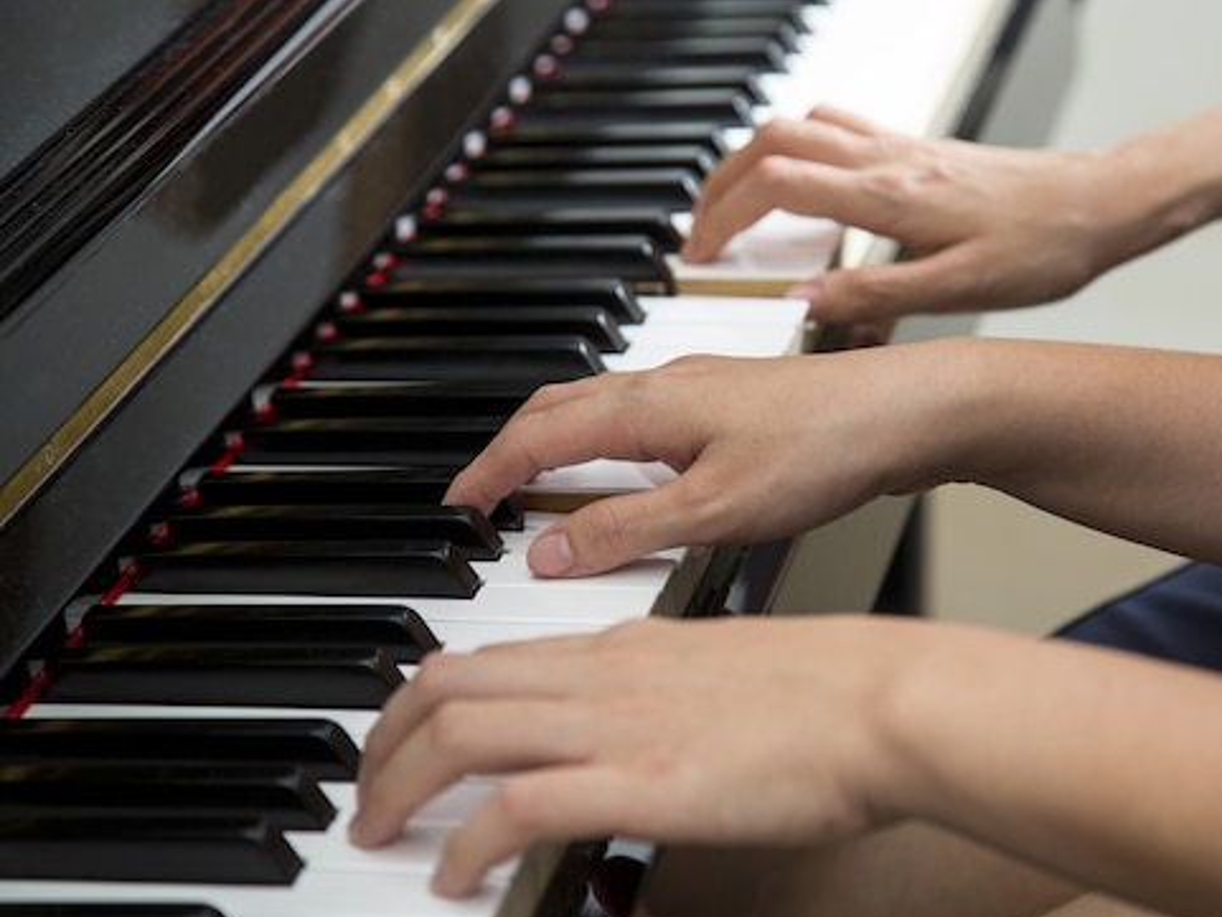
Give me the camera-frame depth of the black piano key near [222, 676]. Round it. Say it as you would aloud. Thirty-three inches.
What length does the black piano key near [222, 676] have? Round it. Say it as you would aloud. Four inches.
